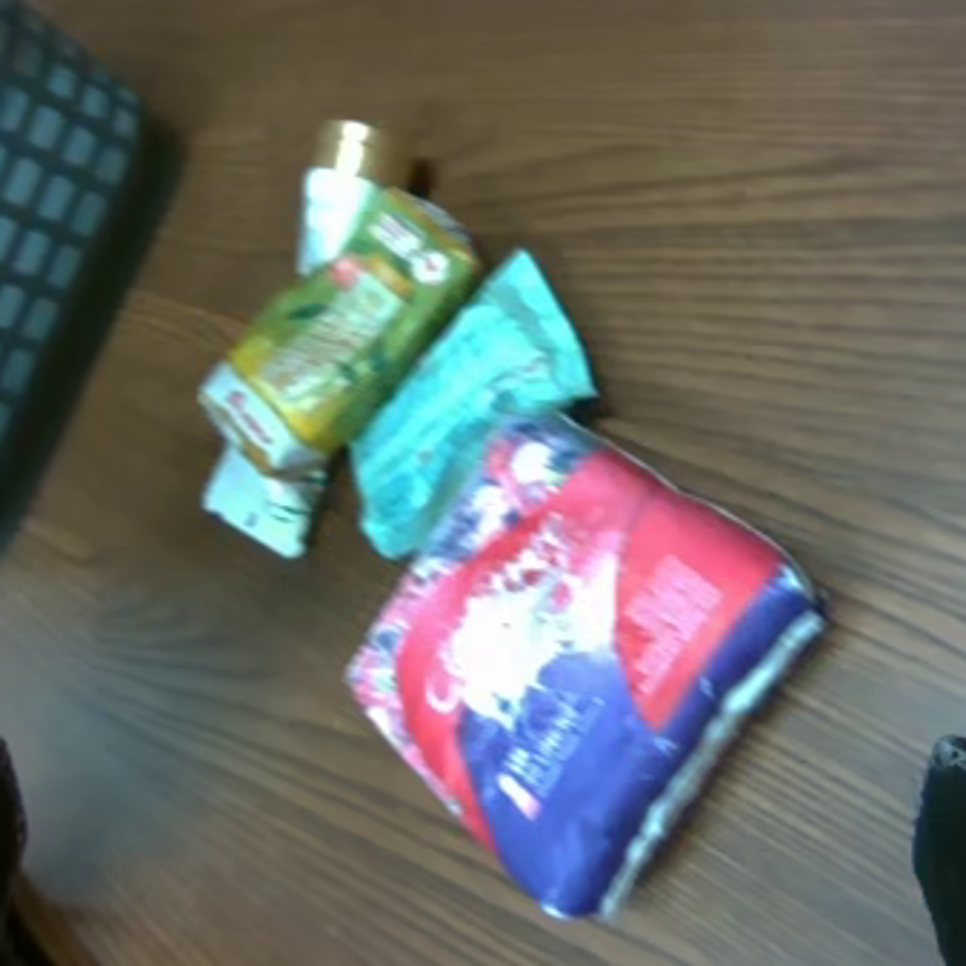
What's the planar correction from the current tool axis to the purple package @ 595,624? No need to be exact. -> 41 mm right; 102 mm down
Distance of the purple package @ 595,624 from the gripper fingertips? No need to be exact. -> 204 mm
